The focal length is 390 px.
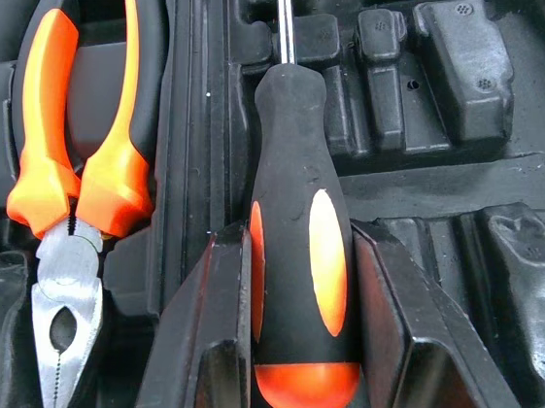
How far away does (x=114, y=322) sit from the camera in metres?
0.10

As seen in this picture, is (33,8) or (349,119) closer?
(349,119)

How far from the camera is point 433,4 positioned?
0.411 ft

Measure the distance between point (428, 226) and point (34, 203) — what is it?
113mm

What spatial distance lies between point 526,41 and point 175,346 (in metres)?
0.15

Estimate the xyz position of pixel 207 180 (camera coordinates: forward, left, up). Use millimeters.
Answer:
(107, 18, 7)

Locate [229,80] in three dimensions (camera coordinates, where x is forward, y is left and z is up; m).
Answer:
(0.122, 0.014, 0.039)

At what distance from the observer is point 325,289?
0.07 m

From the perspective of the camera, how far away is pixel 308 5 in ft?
0.46

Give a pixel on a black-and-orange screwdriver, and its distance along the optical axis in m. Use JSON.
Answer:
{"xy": [305, 261], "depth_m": 0.074}

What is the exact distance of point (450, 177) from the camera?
0.12 m

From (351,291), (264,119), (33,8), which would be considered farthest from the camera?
(33,8)

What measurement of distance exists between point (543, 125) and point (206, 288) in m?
0.12

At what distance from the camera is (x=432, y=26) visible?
122 millimetres

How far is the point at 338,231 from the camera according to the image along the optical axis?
7.8 cm

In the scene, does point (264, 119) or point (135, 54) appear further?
point (135, 54)

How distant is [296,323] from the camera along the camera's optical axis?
0.231ft

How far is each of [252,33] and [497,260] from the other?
102 mm
